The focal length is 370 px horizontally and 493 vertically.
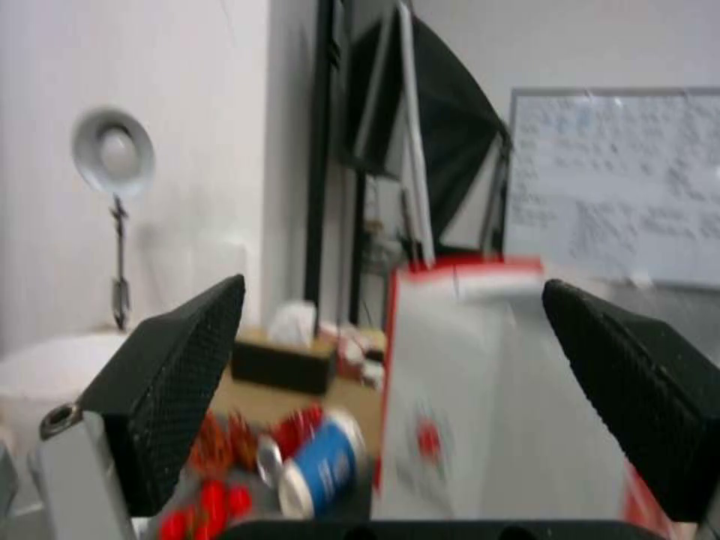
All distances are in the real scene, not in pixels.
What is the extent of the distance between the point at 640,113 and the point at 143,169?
2.534m

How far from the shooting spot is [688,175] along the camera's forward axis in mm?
2060

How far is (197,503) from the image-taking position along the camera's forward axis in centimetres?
47.4

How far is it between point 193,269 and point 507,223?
1.989 m

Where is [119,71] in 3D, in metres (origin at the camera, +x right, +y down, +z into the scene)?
(-0.596, -0.378, 0.894)

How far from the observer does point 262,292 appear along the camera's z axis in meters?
0.869

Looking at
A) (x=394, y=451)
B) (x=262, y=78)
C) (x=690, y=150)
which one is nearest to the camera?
(x=394, y=451)

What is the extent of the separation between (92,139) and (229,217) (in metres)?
0.294

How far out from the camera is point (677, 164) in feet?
6.773

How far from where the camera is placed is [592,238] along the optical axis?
7.308ft

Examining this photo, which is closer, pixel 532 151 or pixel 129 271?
pixel 129 271

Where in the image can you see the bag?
(450,421)

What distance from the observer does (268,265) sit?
0.884 metres

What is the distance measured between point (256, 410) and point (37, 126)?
0.872 metres

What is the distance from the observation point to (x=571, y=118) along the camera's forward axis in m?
2.189

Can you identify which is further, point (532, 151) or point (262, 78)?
point (532, 151)

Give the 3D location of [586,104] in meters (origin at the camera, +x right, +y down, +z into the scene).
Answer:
(1.355, -0.764, 2.153)

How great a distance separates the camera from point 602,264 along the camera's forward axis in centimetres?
223.9
